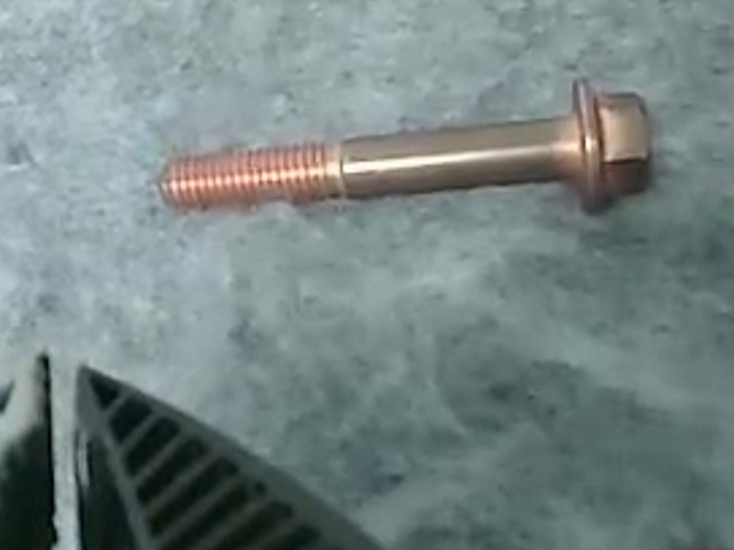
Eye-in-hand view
the lone copper bolt at pixel 400,165 camera range: 18.1 centimeters
the spot at 192,279 range from camera: 18.2 centimeters
the spot at 654,427 z-depth: 17.1 centimeters
